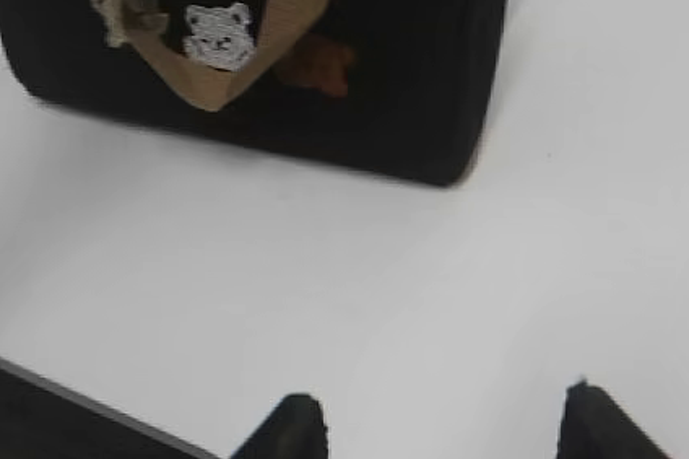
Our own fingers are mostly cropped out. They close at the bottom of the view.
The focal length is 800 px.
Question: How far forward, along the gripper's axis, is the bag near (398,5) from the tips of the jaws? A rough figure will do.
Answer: 28 centimeters

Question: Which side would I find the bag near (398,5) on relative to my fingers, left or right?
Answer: left

